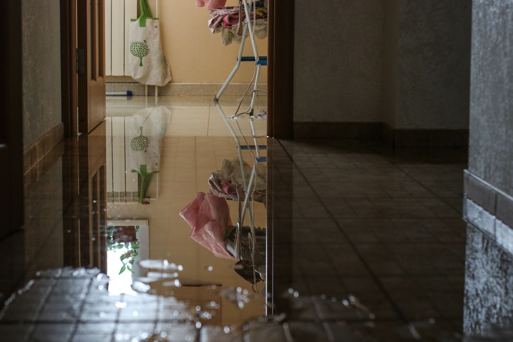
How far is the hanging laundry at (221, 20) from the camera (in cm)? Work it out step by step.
Edges: (208, 21), (238, 21)
Physical size: about 22.8 cm
Size in pixels = 238 - 208 = 30 px
Focal length: about 620 px
Distance = focal length * physical size / size in pixels = 620 * 22.8 / 30 = 471.2 cm
